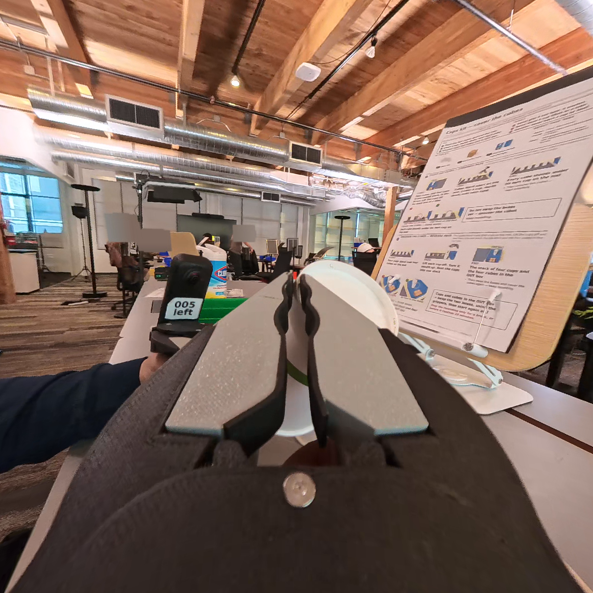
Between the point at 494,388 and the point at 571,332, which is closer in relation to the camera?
the point at 494,388

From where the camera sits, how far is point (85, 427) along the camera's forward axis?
0.328 meters

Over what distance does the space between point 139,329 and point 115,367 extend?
447mm

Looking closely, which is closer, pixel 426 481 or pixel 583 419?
pixel 426 481

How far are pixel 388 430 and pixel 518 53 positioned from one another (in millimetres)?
5130

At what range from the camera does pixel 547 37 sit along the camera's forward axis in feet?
9.996

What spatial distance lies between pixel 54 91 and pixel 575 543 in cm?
540.0

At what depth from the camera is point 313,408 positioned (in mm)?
75

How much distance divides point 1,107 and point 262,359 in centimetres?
666.0

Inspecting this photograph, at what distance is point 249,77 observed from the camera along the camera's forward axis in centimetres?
400.2

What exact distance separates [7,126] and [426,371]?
22.104 feet

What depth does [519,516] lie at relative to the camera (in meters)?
0.049

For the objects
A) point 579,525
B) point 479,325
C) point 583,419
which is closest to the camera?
point 579,525

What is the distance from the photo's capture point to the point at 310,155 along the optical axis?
504.4 centimetres

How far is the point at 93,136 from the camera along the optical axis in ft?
16.340

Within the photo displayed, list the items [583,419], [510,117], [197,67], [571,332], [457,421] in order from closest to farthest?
[457,421] < [583,419] < [510,117] < [571,332] < [197,67]

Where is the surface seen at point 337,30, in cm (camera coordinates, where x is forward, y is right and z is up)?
(266.4, 39.4, 253.9)

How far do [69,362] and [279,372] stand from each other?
2945 mm

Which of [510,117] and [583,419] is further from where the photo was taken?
[510,117]

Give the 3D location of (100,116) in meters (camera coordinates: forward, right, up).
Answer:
(3.756, -2.641, 2.420)

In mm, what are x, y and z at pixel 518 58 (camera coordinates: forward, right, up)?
(3416, 2748, 2927)

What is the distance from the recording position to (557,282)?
338mm

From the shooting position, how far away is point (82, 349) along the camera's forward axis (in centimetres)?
258.5
